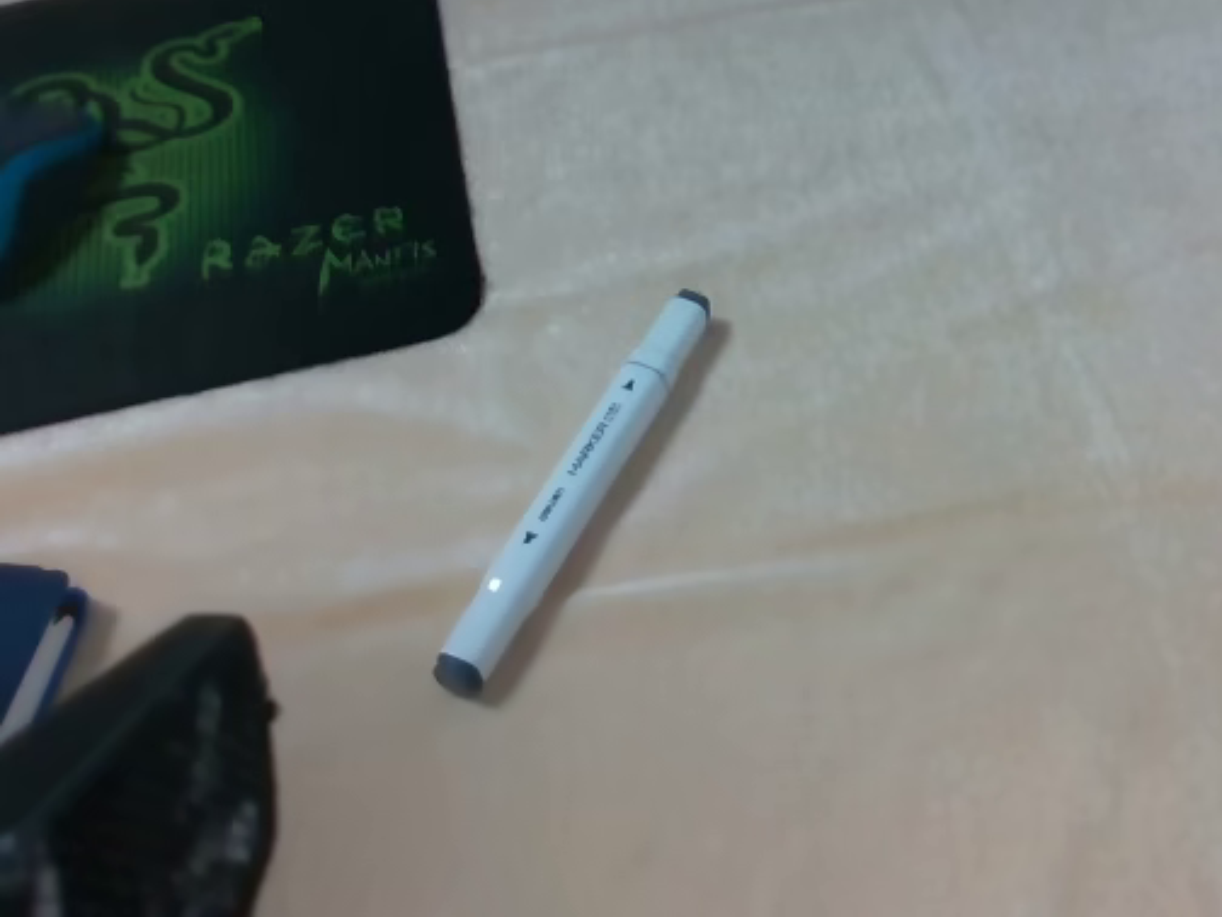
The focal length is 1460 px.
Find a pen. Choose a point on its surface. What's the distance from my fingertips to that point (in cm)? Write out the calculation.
Where the fingertips would meet: pixel (827, 719), depth ≈ 12.0 cm
Pen: pixel (578, 493), depth ≈ 42.5 cm
Forward = object depth - fingertip depth = 42.5 - 12.0 = 30.5 cm
Right of the fingertips ≈ -6.0 cm
Down from the fingertips ≈ 1.3 cm
Straight-line distance = sqrt(forward^2 + right^2 + down^2) = sqrt(30.5^2 + (-6.0)^2 + 1.3^2) = 31.1 cm
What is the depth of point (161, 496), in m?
0.452
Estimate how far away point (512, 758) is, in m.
0.388
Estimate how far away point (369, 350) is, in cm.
48.1
